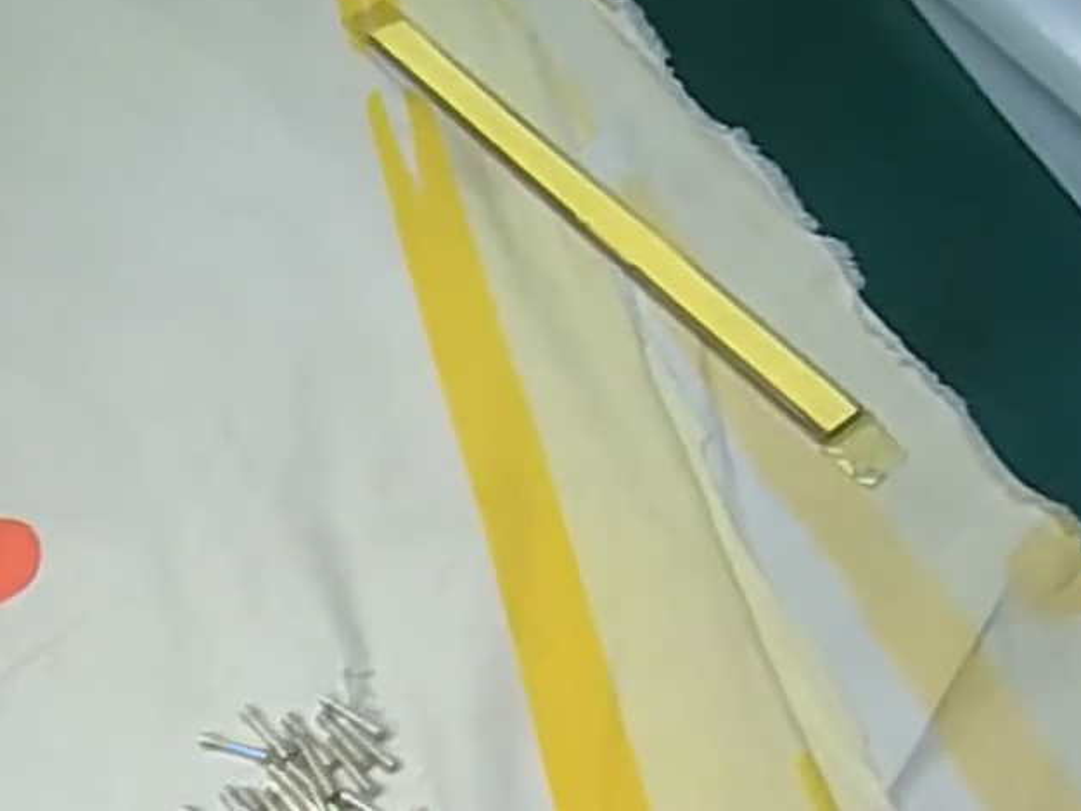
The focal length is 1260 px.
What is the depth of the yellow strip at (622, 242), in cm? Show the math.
Opposite edges: (371, 6), (890, 472)
Real size ~ 18.1 cm
Size in the image = sqrt((890 - 371)**2 + (472 - 6)**2) = 698 px
Distance from the camera = focal length * real size / size in the image = 1260 * 18.1 / 698 = 32.7 cm
